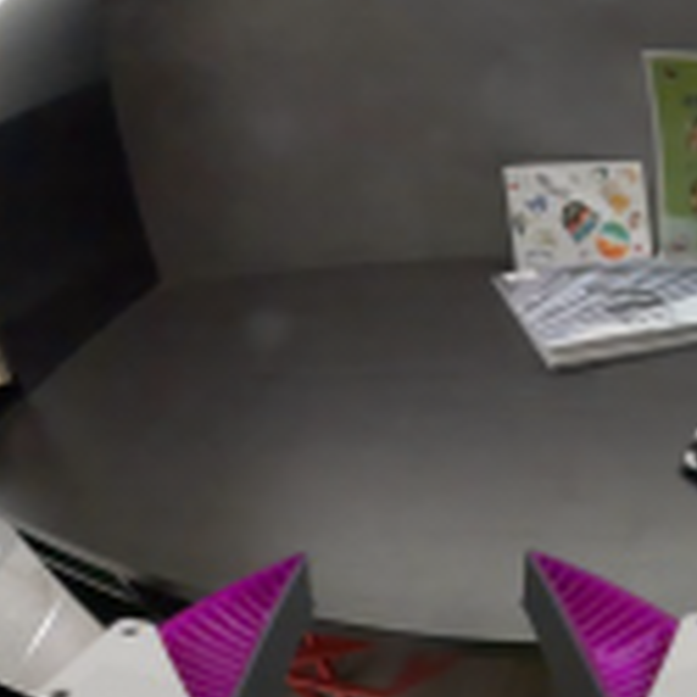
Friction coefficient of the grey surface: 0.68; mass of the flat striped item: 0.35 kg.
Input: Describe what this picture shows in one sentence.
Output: A gripper with two magenta-lined fingers faces a dark grey surface, with a flat striped item, a white card with colourful drawings and part of a green sheet on the right.
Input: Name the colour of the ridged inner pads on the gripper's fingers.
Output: The ridged pads are magenta.
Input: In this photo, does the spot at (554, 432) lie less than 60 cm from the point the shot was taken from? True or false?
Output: true
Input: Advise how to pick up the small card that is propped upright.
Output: Pinch it gently by its top edge and lift it straight up so that it doesn't bend.
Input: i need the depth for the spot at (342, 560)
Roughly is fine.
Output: 30 cm
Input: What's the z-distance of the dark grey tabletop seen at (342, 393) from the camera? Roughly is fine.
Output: 48 cm
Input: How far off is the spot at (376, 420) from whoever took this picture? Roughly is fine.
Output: 43 cm
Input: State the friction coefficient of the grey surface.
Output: 0.68
